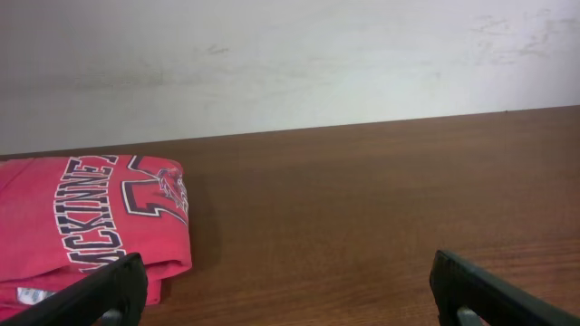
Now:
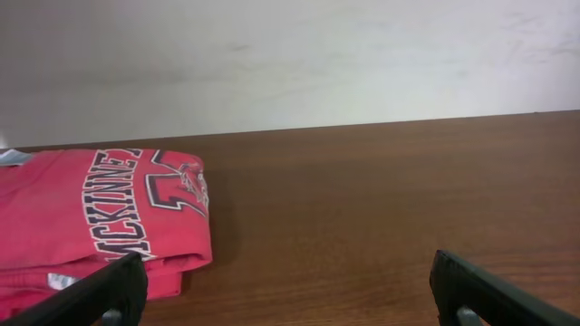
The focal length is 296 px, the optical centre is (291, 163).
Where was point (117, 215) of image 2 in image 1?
[91, 223]
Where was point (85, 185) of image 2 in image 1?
[57, 194]
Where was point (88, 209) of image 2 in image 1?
[60, 219]
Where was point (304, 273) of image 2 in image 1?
[287, 276]
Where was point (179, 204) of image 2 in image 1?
[157, 210]
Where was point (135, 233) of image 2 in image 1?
[111, 241]
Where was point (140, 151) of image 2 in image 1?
[116, 157]
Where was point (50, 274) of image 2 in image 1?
[19, 289]
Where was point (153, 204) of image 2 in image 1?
[130, 211]
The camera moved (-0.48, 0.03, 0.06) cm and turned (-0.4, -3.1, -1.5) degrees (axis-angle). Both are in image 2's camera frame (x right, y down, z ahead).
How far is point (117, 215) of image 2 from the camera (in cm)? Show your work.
Match in image 1: (91, 223)
Lens distortion: small
With the camera's turn undone = (91, 223) rotated by (0.4, 3.1, 1.5) degrees = (112, 214)
Disparity in x = 112 - 117 = -5 px, too small to triangulate
Depth by eye ≈ 27.7 cm
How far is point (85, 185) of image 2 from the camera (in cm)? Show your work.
Match in image 1: (57, 194)
Lens distortion: small
With the camera's turn undone = (57, 194) rotated by (0.4, 3.1, 1.5) degrees = (81, 185)
Disparity in x = 81 - 85 = -4 px, too small to triangulate
Depth by eye ≈ 29.9 cm
